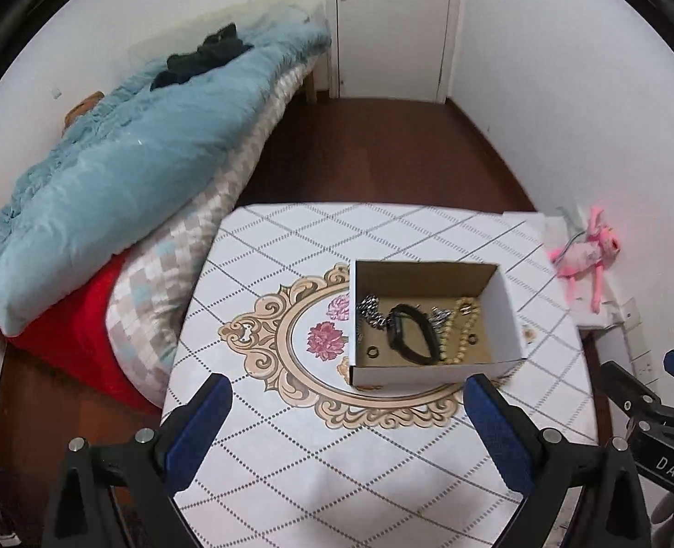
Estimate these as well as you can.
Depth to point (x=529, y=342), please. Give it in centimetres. Roughly 30.6 centimetres.
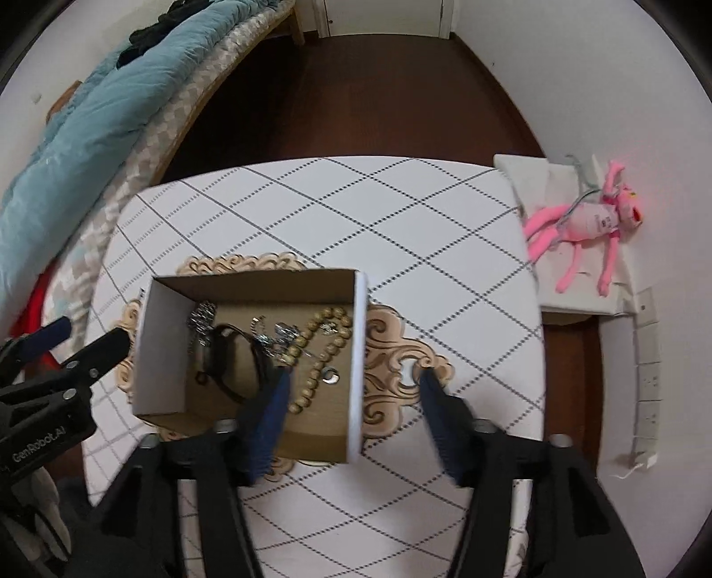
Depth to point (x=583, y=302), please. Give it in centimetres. Roughly 45.5 centimetres.
